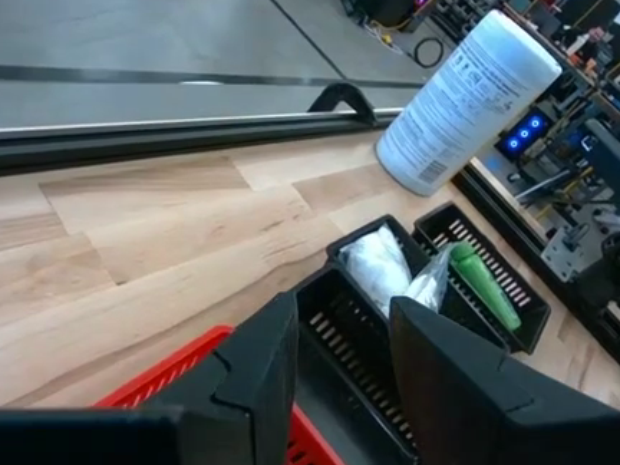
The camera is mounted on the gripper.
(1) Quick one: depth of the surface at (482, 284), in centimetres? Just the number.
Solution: 45.8
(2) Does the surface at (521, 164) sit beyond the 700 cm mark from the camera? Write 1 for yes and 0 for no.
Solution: 0
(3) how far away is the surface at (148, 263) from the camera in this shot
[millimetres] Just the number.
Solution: 310
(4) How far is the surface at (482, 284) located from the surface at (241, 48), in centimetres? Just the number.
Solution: 273.3
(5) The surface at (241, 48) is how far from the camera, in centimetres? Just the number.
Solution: 284.7
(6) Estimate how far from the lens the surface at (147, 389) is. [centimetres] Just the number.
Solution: 20.1
